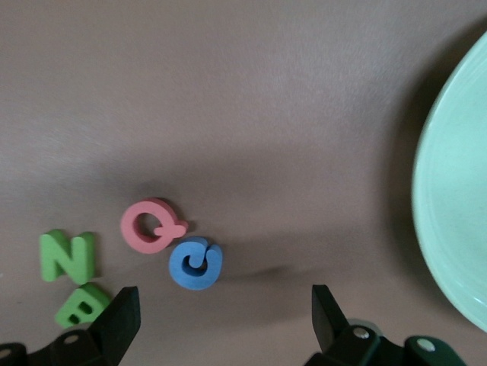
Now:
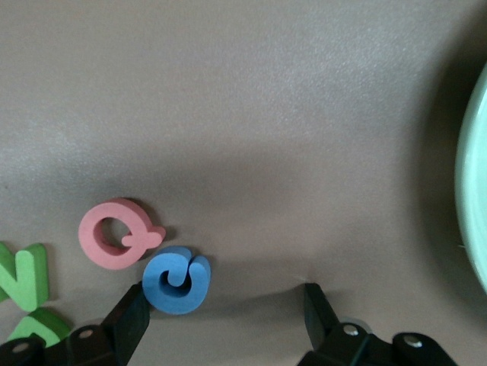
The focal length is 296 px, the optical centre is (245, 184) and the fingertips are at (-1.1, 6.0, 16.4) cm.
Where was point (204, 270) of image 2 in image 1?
[218, 255]
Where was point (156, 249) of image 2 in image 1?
[180, 238]
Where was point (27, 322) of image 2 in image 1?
[78, 293]
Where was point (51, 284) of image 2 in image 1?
[97, 263]
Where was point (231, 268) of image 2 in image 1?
[239, 254]
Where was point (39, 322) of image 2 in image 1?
[87, 293]
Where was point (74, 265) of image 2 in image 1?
[116, 249]
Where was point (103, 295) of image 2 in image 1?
[137, 274]
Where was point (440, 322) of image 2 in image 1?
[405, 303]
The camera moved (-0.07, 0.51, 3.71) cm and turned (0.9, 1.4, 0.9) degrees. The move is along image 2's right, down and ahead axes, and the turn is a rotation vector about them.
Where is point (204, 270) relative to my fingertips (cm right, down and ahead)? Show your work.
Same point in image 1: (218, 255)
Lens distortion: small
With the camera's turn undone = (218, 255) rotated by (-0.9, -1.4, -0.9) degrees = (212, 261)
Shift in y = 261 - 270 = -9 px, too small to triangulate
Depth by eye ≈ 13.6 cm
Right of the camera = (x - centre x) × depth / focal length = (204 - 245) × 13.6 / 296 = -1.9 cm
Down from the camera = (y - centre y) × depth / focal length = (270 - 184) × 13.6 / 296 = 4.0 cm
From the fingertips = (right, down, depth) - fingertips = (-1.9, 4.0, 13.6) - (-1.1, 6.0, 16.4) = (-0.8, -2.0, -2.8) cm
Between the fingers? no
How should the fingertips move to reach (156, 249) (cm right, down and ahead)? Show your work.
Same point in image 1: (180, 238)
Lens distortion: small
With the camera's turn undone = (180, 238) rotated by (-0.9, -1.4, -0.9) degrees = (173, 244)
Shift in x = 173 - 156 = 17 px
Pixels from centre = 173 - 245 = -72 px
Depth = (focal length × move right - pixels from centre × move ahead) / shift = (296 × (-0.07) - (-72) × 3.71) / 17 = (-20.72 - (-267.12)) / 17 = 246.4 / 17 = 14.5 cm
Right of the camera = (x - centre x) × depth / focal length = (156 - 245) × 14.5 / 296 = -4.4 cm
Down from the camera = (y - centre y) × depth / focal length = (249 - 184) × 14.5 / 296 = 3.2 cm
From the fingertips = (right, down, depth) - fingertips = (-4.4, 3.2, 14.5) - (-1.1, 6.0, 16.4) = (-3.3, -2.8, -1.9) cm
Between the fingers? no
